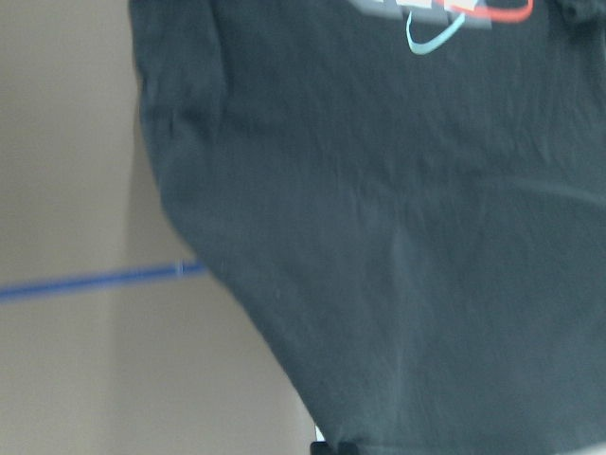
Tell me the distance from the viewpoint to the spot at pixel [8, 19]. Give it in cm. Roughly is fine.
32 centimetres
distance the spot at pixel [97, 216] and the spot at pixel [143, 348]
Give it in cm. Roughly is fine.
11 centimetres
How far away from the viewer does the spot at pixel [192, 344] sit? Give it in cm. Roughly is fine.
36 centimetres
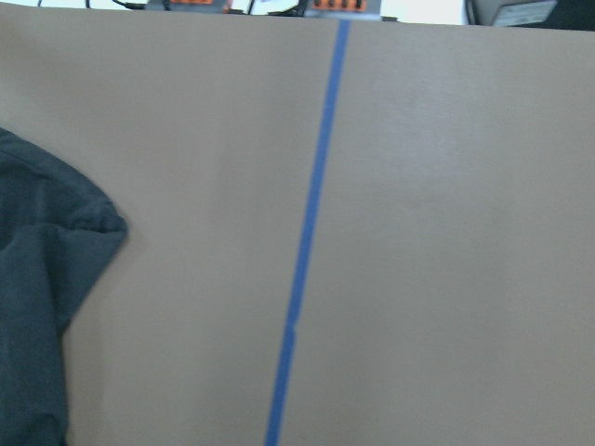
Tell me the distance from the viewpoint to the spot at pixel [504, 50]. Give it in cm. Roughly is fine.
35 centimetres
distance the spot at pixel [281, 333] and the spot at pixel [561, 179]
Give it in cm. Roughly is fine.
24 centimetres
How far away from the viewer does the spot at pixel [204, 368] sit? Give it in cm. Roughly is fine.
33 centimetres
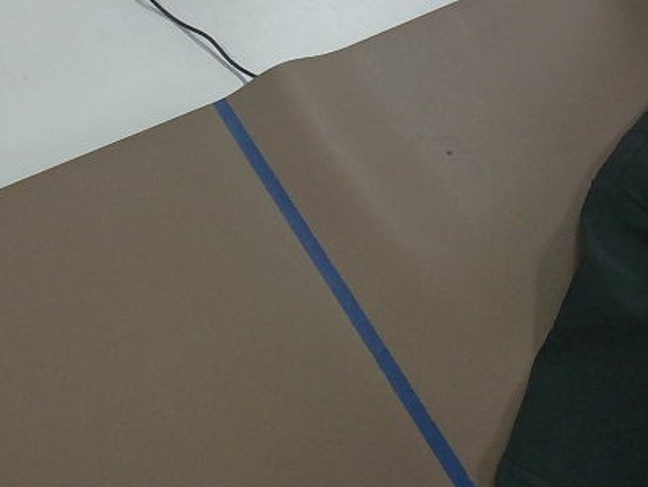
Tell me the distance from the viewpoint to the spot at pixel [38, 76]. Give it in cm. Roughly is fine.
65 centimetres
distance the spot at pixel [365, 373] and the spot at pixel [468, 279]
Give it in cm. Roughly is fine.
9 centimetres
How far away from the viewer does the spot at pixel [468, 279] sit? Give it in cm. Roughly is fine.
46 centimetres
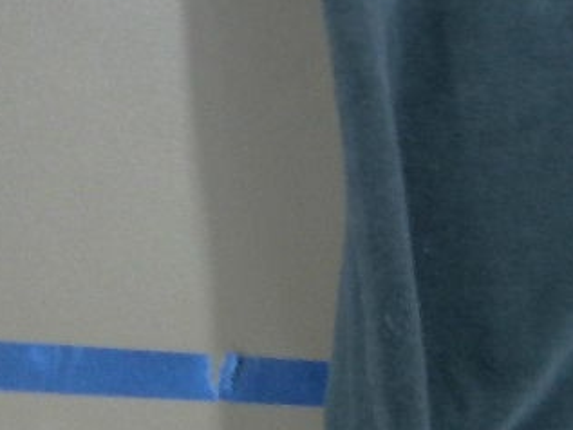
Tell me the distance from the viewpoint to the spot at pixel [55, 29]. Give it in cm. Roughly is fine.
18 centimetres
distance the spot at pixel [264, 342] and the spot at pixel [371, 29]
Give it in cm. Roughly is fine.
7 centimetres
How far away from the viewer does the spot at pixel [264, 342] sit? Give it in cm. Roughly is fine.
19 centimetres
